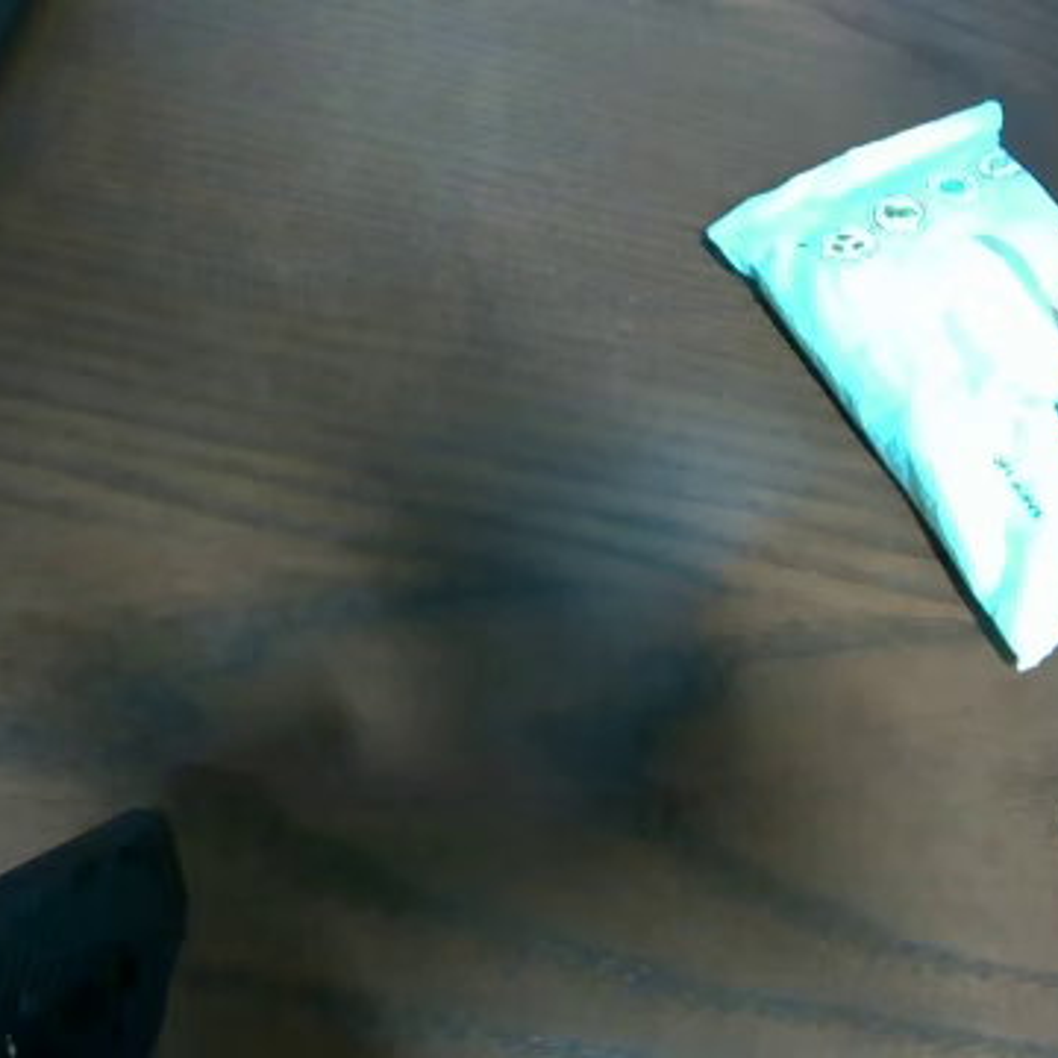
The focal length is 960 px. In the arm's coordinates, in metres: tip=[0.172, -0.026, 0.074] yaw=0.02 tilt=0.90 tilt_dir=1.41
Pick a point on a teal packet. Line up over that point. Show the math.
Teal packet: at (1056, 436)
Spot straight below the gripper: (517, 910)
Error right in the image ≈ 0.105 m
Error up in the image ≈ 0.095 m
Image right, in the arm's axes = (cos(yaw), sin(yaw)) = (cos(0.02), sin(0.02)) = (1.000, 0.020)
Image up, in the arm's axes = (-sin(yaw), cos(yaw)) = (-0.020, 1.000)
Move = error right × image right + error up × image up = 0.105 × (1.000, 0.020) + 0.095 × (-0.020, 1.000) = (0.103, 0.097) m
New position = tip + move = (0.172, -0.026) + (0.103, 0.097) = (0.275, 0.071) m
Distance to move = √(0.103² + 0.097²) = 0.141 m
Lined up already (within 0.02 m)? 0.141 ≥ 0.02, so no
